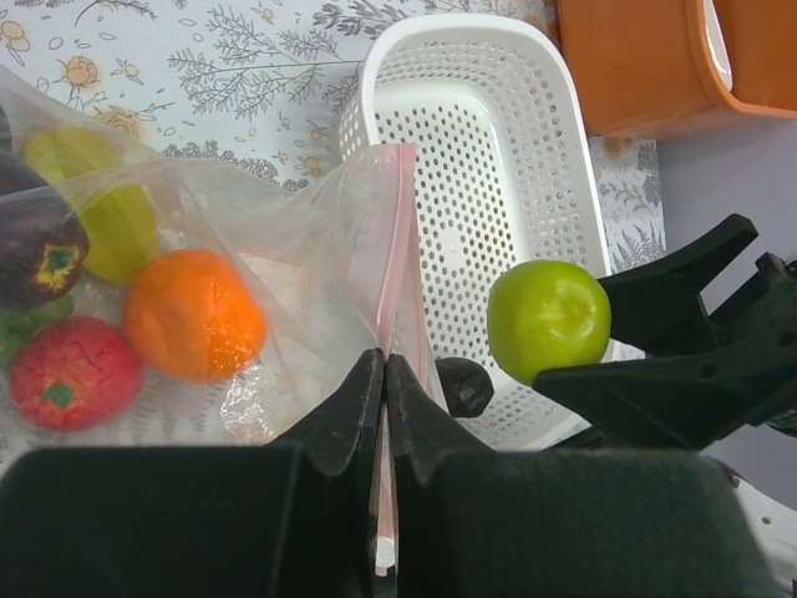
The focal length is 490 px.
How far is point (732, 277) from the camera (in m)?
0.668
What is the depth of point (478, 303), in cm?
49.1
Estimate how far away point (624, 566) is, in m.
0.029
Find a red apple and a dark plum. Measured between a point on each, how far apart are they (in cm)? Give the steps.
Red apple: at (72, 371), depth ≈ 25.3 cm
Dark plum: at (35, 247), depth ≈ 24.5 cm
Difference across the image ≈ 6.6 cm
Depth difference = 25.3 - 24.5 = 0.8 cm
Total distance = √(difference across the image² + depth difference²) = √(6.6² + 0.8²) = 6.6 cm
